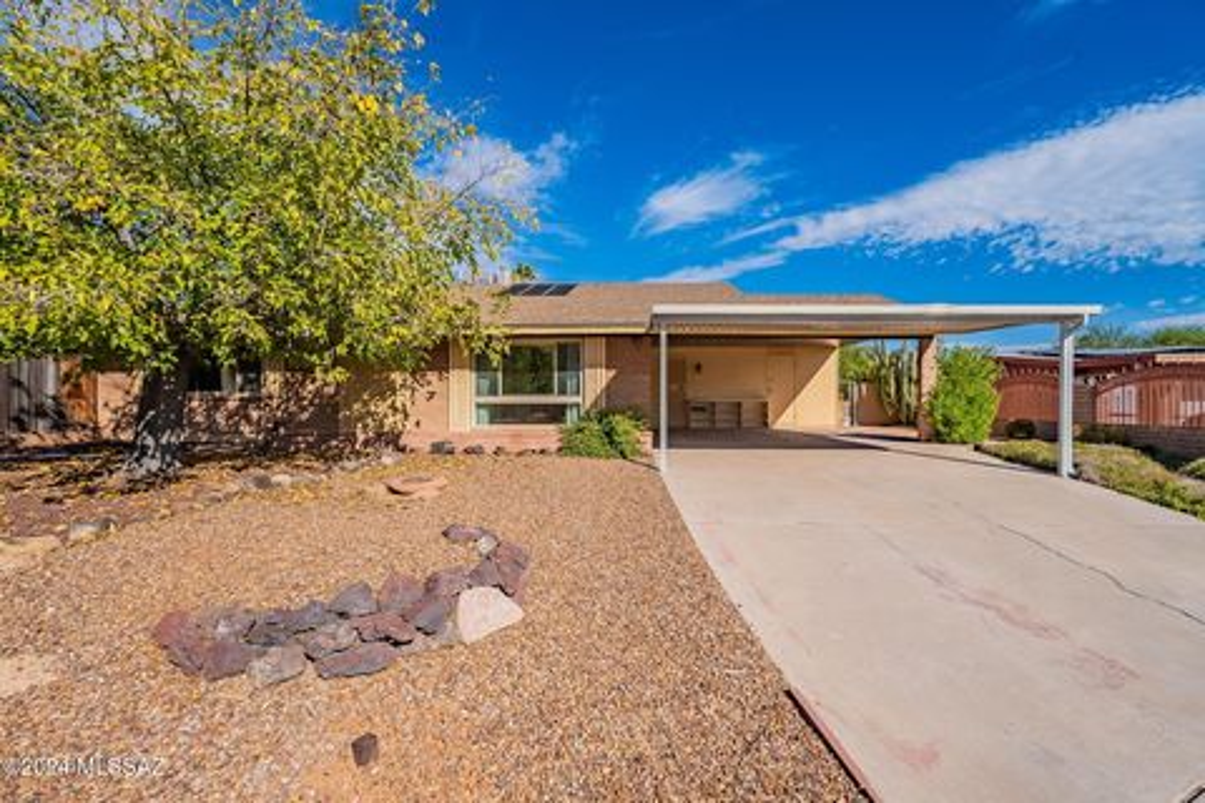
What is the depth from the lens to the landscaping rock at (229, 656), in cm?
310.7
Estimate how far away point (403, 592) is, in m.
3.673
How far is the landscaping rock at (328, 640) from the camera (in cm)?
322.7
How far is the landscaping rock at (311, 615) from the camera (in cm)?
340.0
